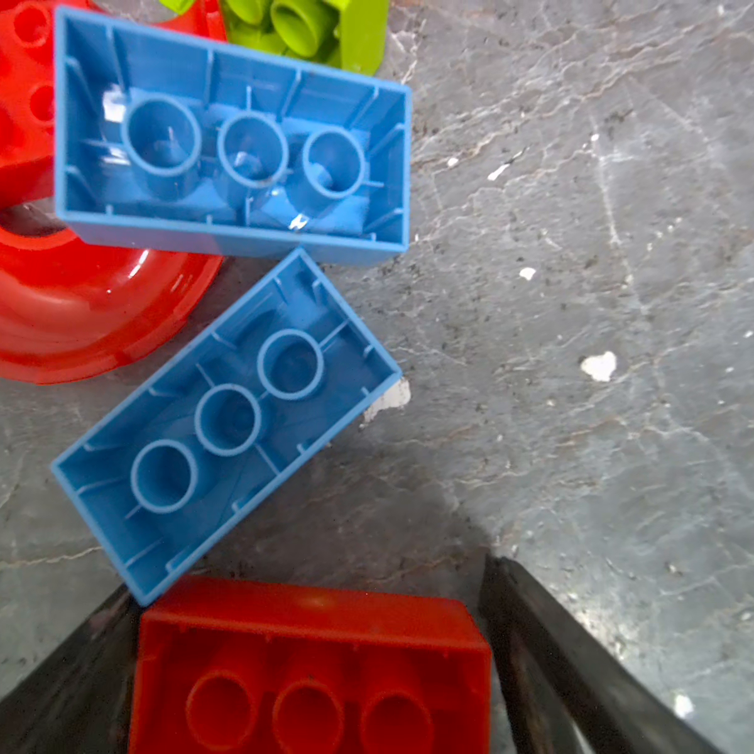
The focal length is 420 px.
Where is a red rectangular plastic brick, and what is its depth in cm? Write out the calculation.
Pixel: (312, 666)
Endpoints: (136, 665), (491, 665)
Span in the image = 491 - 136 = 355 px
Physical span ≈ 6.4 cm
Distance = focal length × physical span / span in the image = 420 × 6.4 / 355 = 7.6 cm
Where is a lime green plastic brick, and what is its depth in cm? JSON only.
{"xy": [306, 26], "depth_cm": 9.9}
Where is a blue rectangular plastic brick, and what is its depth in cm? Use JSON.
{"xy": [227, 418], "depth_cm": 8.9}
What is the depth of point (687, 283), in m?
0.104
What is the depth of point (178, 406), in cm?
9.1
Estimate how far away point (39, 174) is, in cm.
10.5
